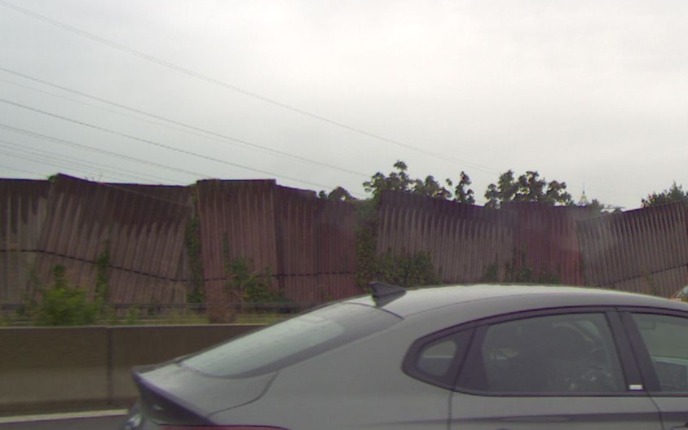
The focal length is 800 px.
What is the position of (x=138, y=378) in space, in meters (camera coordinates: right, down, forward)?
(-0.59, 0.47, 2.51)

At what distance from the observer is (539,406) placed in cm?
298

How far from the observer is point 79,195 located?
29919 millimetres

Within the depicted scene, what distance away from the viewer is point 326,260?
3286cm

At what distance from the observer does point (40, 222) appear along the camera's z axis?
29436 millimetres

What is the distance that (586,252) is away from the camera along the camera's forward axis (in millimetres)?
36741

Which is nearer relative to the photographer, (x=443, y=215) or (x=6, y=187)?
(x=6, y=187)

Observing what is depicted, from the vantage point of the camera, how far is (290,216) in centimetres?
3245

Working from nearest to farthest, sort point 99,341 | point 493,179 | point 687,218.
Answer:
point 99,341 → point 687,218 → point 493,179

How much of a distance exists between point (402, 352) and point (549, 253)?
34.8 metres

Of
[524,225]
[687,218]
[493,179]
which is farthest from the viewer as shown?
[493,179]

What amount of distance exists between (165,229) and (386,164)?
46.2 ft

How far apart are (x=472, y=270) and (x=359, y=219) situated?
215 inches

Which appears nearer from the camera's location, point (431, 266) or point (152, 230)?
point (152, 230)

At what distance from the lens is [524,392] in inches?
128

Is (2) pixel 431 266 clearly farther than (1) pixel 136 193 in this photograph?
Yes

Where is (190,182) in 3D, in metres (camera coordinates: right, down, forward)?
(-5.44, -1.08, 31.30)

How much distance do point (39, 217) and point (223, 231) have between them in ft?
19.6

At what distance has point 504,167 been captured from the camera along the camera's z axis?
4287 centimetres

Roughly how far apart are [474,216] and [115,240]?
14314mm

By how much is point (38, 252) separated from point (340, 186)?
15.6 metres

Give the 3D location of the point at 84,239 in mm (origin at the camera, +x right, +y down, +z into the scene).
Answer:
(-8686, 873, 29854)

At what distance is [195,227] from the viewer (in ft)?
102
